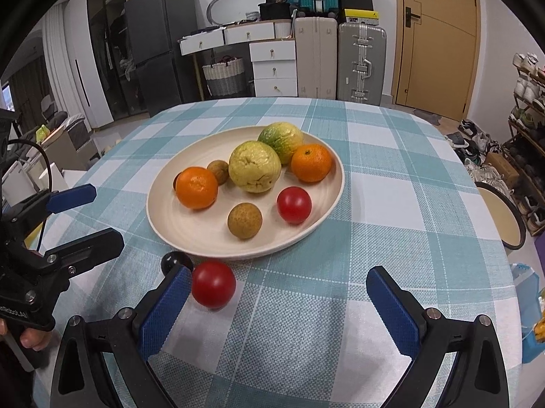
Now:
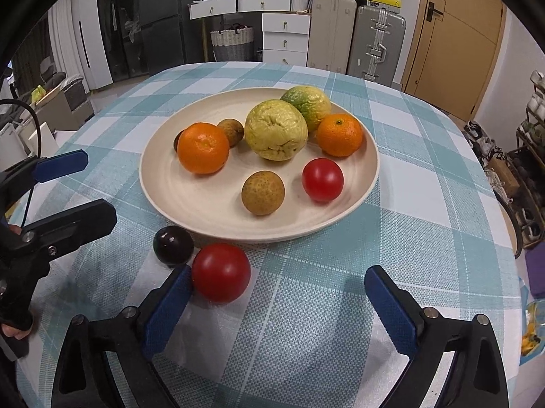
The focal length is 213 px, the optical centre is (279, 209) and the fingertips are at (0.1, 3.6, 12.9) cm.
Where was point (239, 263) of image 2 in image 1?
[227, 276]
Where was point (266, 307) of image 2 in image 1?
[250, 311]
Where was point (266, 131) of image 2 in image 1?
[244, 170]
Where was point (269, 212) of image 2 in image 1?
[250, 235]
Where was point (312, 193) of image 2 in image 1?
[285, 217]
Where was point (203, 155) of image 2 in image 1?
[196, 194]
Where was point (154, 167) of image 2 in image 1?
[158, 205]
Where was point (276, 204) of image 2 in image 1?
[254, 228]
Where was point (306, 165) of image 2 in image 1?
[279, 194]
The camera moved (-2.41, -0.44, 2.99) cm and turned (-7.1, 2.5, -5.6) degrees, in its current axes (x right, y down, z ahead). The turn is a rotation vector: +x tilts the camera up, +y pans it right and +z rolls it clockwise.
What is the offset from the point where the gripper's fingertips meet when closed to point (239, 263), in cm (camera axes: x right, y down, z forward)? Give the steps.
Same point in image 1: (227, 276)
Lens distortion: too large to triangulate
Estimated depth ~ 10.0 cm
Right of the camera = (x - centre x) * depth / focal length = (239 - 279) * 10.0 / 213 = -1.9 cm
Down from the camera = (y - centre y) * depth / focal length = (263 - 209) * 10.0 / 213 = 2.5 cm
From the fingertips = (right, down, depth) - fingertips = (-1.9, 2.5, 10.0) - (0.1, 3.6, 12.9) = (-2.0, -1.1, -2.9) cm
Would the fingertips close on that exact spot? maybe
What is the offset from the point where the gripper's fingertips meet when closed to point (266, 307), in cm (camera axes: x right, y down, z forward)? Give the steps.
Same point in image 1: (250, 311)
Lens distortion: small
Without the rotation = (250, 311) rotated by (7.1, -2.5, 5.6) degrees = (234, 277)
Parallax in x = 234 - 266 = -32 px
Pixels from centre = 234 - 279 = -45 px
Depth = (focal length * move right - pixels from centre * move ahead) / parallax = (213 * (-2.41) - (-45) * 2.99) / (-32) = (-513.33 - (-134.55)) / (-32) = -378.78 / (-32) = 11.8 cm
Right of the camera ~ -0.8 cm
Down from the camera ~ 5.9 cm
From the fingertips = (right, down, depth) - fingertips = (-0.8, 5.9, 11.8) - (0.1, 3.6, 12.9) = (-0.9, 2.3, -1.1) cm
Would the fingertips close on that exact spot? no
